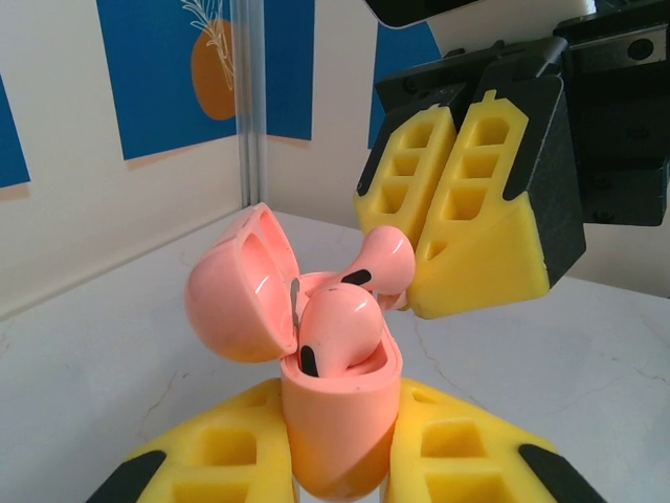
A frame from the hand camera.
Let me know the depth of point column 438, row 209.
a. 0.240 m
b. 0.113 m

b

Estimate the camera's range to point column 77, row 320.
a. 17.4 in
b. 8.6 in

a

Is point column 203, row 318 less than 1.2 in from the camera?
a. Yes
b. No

b

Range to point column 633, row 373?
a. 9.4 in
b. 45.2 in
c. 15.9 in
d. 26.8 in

c

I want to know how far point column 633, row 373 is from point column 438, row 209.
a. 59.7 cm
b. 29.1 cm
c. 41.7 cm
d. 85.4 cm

c

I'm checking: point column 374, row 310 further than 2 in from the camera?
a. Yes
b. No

a

